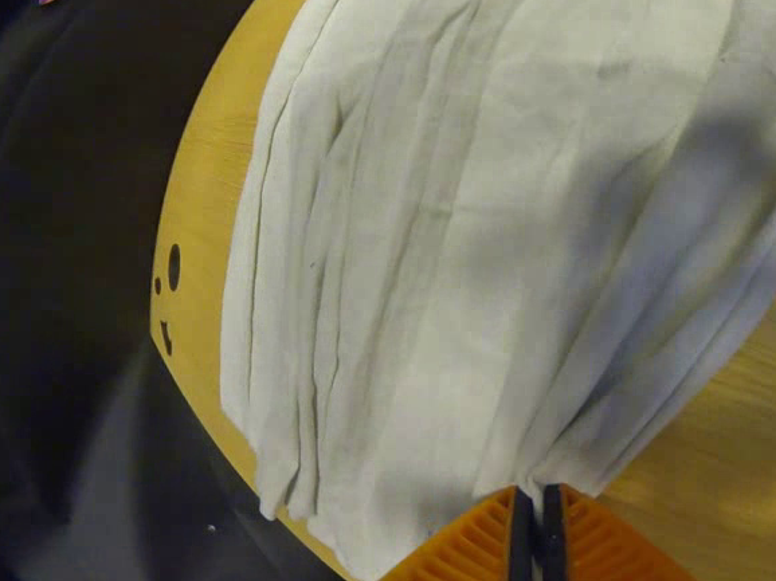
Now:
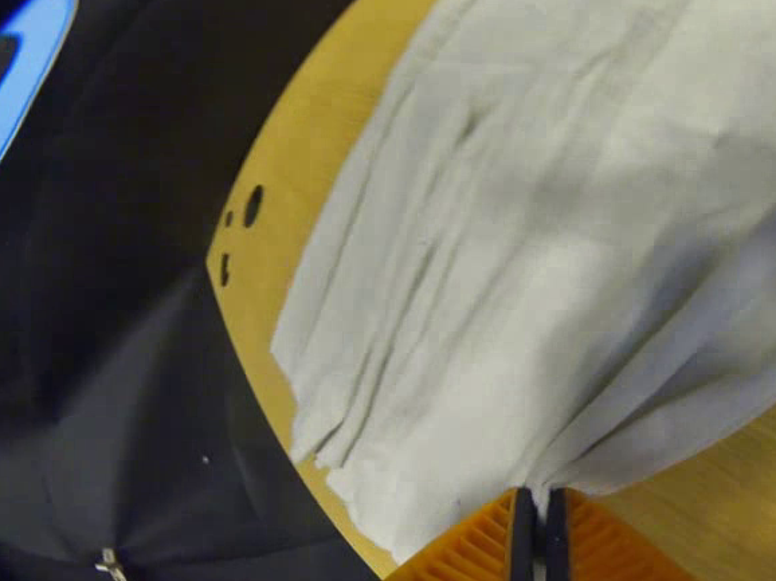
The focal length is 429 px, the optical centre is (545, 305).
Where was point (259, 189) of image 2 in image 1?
[176, 248]
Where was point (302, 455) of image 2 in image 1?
[272, 510]
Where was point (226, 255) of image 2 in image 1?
[164, 323]
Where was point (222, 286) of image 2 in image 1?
[168, 355]
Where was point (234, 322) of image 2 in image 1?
[188, 389]
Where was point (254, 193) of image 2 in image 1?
[172, 254]
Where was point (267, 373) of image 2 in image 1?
[227, 433]
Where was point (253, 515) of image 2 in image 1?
[273, 576]
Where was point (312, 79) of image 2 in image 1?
[202, 124]
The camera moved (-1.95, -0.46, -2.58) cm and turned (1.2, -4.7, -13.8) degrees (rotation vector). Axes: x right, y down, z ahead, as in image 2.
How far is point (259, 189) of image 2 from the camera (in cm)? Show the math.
Same point in image 1: (176, 248)
Lens distortion: too large to triangulate
Depth: about 40.7 cm
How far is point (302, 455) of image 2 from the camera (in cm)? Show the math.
Same point in image 1: (272, 510)
Lens distortion: too large to triangulate
Depth: about 25.0 cm
